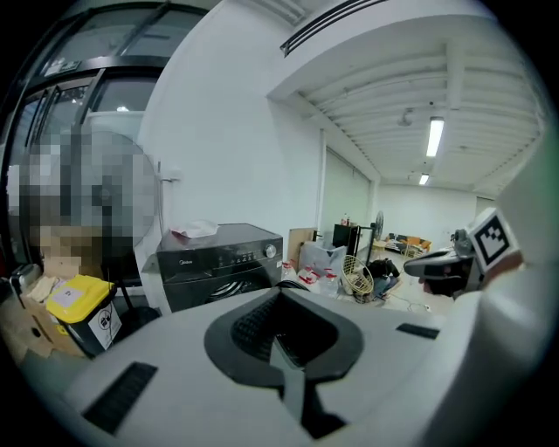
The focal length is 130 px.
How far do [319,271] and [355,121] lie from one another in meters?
2.588

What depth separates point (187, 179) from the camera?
3.172ft

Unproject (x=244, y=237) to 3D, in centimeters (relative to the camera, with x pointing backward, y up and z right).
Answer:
(-64.7, -7.3, -17.7)

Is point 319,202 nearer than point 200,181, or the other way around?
point 200,181

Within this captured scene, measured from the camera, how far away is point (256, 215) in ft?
4.785

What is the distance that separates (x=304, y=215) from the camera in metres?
1.981

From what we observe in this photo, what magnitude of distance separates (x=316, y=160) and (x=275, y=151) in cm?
85.0

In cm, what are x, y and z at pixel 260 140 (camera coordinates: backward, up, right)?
(-133.6, 93.3, -21.0)

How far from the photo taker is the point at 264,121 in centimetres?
131.2

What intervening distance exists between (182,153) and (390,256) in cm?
552.3

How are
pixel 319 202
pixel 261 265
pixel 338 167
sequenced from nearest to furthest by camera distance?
pixel 261 265
pixel 319 202
pixel 338 167

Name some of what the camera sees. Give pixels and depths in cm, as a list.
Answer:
- washing machine [218, 261]: 50.7 cm

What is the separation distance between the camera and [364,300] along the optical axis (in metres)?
1.675

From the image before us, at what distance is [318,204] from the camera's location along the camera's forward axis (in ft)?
7.012

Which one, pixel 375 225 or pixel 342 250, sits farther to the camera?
pixel 375 225

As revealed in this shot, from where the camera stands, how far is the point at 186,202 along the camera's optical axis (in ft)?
3.267

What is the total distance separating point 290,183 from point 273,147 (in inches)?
20.20

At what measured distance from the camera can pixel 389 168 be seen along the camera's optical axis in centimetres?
344.9
